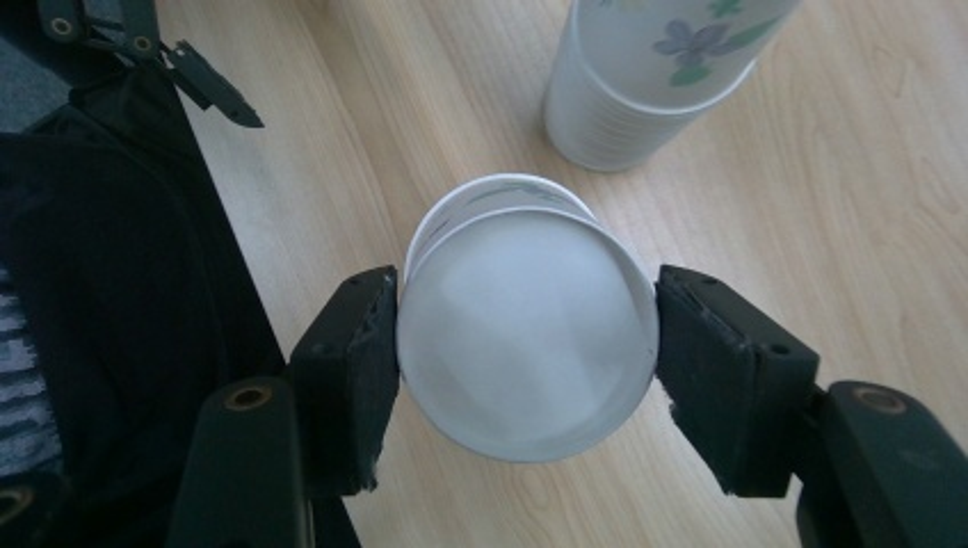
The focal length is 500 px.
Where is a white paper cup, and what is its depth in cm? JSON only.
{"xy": [528, 318], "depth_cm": 9.3}
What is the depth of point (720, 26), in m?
0.141
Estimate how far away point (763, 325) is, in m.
0.078
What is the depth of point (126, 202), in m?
0.339
